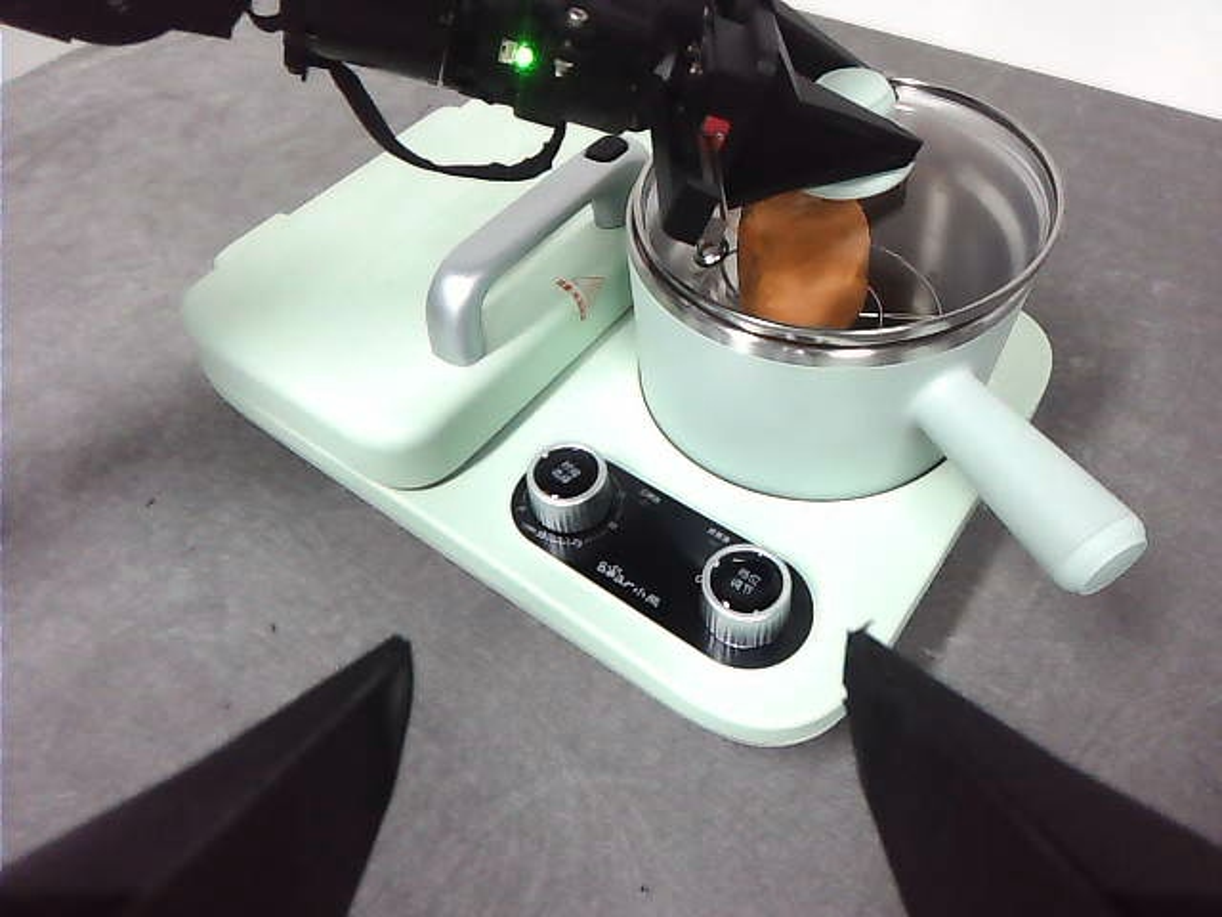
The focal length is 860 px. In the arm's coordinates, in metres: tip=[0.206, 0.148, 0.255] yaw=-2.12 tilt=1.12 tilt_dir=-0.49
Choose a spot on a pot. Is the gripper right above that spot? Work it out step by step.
Pot: pixel (791, 411)
Spot straight below the gripper: below the image
Gap right in the image ≈ 0.048 m
Gap up in the image ≈ 0.167 m
Image right, in the arm's axes = (cos(yaw), sin(yaw)) = (cos(-2.12), sin(-2.12)) = (-0.522, -0.853)
Image up, in the arm's axes = (-sin(yaw), cos(yaw)) = (0.853, -0.522)
Move = gap right × image right + gap up × image up = 0.048 × (-0.522, -0.853) + 0.167 × (0.853, -0.522) = (0.117, -0.128) m
Goal = tip + move = (0.206, 0.148) + (0.117, -0.128) = (0.323, 0.020) m
Distance to move = √(0.117² + (-0.128)²) = 0.173 m
Lined up (within 0.02 m)? 0.173 ≥ 0.02, so no
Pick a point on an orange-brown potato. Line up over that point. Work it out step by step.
Orange-brown potato: pixel (804, 247)
Spot straight below the gripper: below the image
Gap right in the image ≈ 0.058 m
Gap up in the image ≈ 0.223 m
Image right, in the arm's axes = (cos(yaw), sin(yaw)) = (cos(-2.12), sin(-2.12)) = (-0.522, -0.853)
Image up, in the arm's axes = (-sin(yaw), cos(yaw)) = (0.853, -0.522)
Move = gap right × image right + gap up × image up = 0.058 × (-0.522, -0.853) + 0.223 × (0.853, -0.522) = (0.160, -0.166) m
Goal = tip + move = (0.206, 0.148) + (0.160, -0.166) = (0.366, -0.018) m
Distance to move = √(0.160² + (-0.166)²) = 0.231 m
Lined up before moving (within 0.02 m)? 0.231 ≥ 0.02, so no
